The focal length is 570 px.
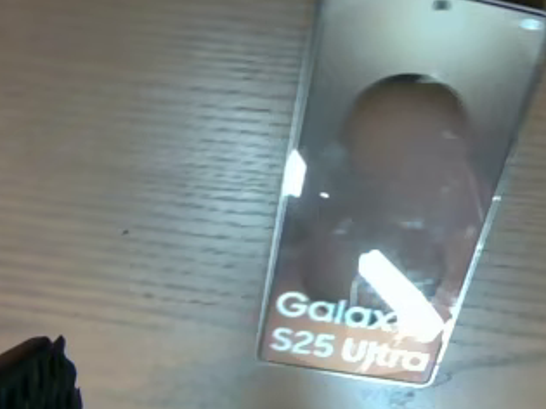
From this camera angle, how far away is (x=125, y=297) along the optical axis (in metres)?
0.243

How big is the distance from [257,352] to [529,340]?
120 mm

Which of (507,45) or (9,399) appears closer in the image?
(9,399)

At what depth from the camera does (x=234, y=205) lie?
0.219 metres

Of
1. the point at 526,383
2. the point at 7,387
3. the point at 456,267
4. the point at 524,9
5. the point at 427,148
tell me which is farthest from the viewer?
the point at 526,383

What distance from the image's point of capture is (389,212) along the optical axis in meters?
0.214

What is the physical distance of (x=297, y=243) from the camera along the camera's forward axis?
22.2cm

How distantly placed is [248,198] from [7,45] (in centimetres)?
9.5

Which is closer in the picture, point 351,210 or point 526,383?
point 351,210

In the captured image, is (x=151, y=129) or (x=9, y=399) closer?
(x=9, y=399)

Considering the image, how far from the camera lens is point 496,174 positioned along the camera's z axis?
20.0 cm

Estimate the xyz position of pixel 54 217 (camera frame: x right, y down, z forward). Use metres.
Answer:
(-0.081, 0.005, 0.227)

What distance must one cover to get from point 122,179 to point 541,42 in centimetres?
15.6

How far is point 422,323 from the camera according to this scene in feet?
0.771

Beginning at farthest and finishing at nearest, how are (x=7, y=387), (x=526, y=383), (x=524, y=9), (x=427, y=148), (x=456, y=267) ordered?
(x=526, y=383)
(x=456, y=267)
(x=427, y=148)
(x=524, y=9)
(x=7, y=387)

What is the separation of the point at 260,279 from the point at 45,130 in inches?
3.82

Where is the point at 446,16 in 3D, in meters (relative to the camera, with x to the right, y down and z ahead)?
(0.056, -0.061, 0.173)

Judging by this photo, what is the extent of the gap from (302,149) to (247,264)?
56mm

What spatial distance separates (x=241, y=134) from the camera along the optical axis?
0.673ft

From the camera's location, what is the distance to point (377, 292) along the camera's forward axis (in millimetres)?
230

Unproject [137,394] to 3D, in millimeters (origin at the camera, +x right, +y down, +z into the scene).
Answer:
(-59, 85, 268)

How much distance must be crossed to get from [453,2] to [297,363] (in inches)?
6.36

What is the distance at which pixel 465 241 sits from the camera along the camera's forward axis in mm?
217
